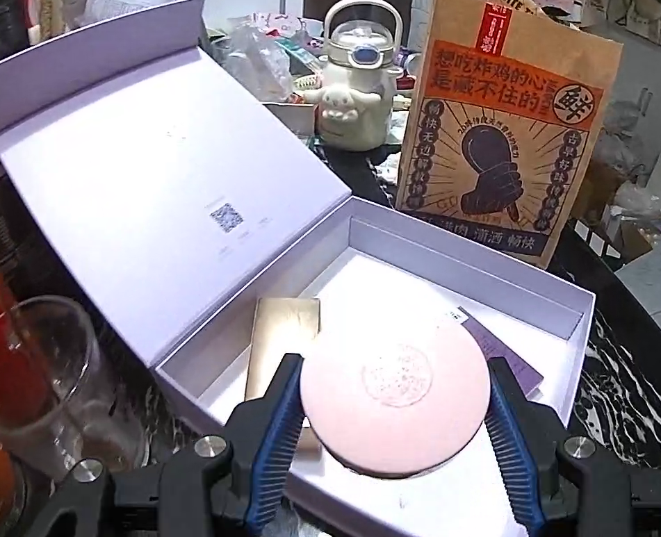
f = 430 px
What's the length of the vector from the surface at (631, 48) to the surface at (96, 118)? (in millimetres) I get 2388 millimetres.
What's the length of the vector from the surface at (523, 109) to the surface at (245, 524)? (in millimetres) I get 314 millimetres.
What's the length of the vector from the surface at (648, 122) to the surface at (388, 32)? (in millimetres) I get 1954 millimetres.
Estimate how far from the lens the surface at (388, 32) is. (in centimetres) The depth is 46.2 centimetres.
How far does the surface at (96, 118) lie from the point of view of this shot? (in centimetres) Roughly 28.5 centimetres from the viewpoint.
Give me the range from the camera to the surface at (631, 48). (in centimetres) Around 158.5 centimetres.
